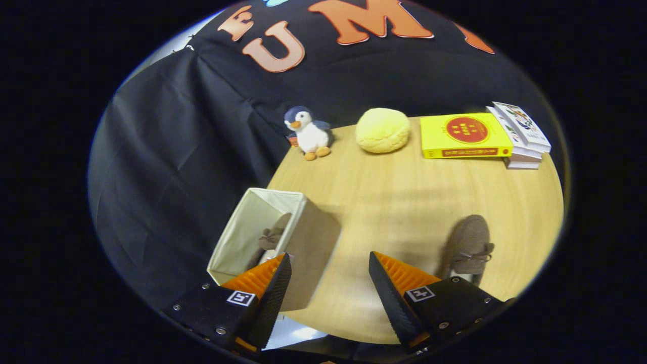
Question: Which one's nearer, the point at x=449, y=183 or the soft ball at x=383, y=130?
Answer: The point at x=449, y=183.

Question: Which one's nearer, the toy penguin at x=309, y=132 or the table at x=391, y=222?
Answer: The table.

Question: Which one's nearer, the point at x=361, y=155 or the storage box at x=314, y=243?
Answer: The storage box at x=314, y=243.

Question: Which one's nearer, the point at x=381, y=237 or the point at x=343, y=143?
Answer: The point at x=381, y=237.

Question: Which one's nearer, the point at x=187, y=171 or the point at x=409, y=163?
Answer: The point at x=409, y=163.

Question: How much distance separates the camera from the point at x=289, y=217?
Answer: 39.8 centimetres.

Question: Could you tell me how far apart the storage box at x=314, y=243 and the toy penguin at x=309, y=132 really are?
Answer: 42.8 centimetres.

